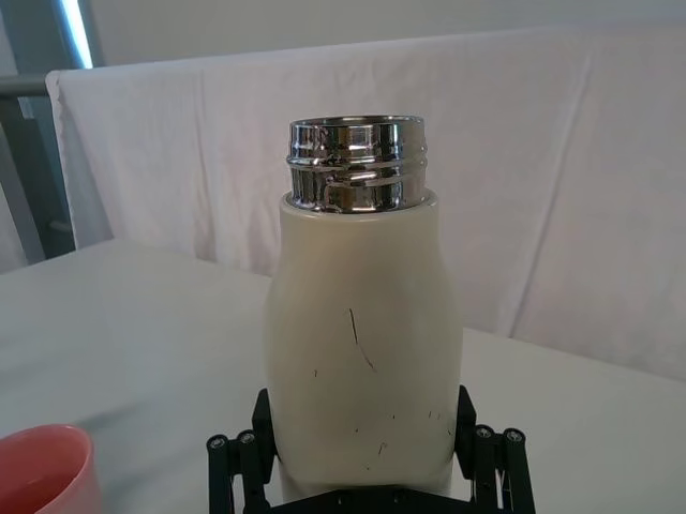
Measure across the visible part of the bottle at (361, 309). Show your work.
Physical size ~ 11.6 cm
Endpoints: (352, 116), (370, 484)
Size in pixels = sqrt((370 - 352)**2 + (484 - 116)**2) = 368 px
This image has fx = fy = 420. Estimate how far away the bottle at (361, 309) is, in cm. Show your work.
Distance from the camera = focal length * physical size / size in pixels = 420 * 11.6 / 368 = 13.2 cm
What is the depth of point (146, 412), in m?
0.360
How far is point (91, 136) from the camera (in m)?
0.821
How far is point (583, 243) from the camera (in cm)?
43.4
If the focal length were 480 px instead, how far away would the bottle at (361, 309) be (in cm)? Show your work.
Distance from the camera = focal length * physical size / size in pixels = 480 * 11.6 / 368 = 15.1 cm
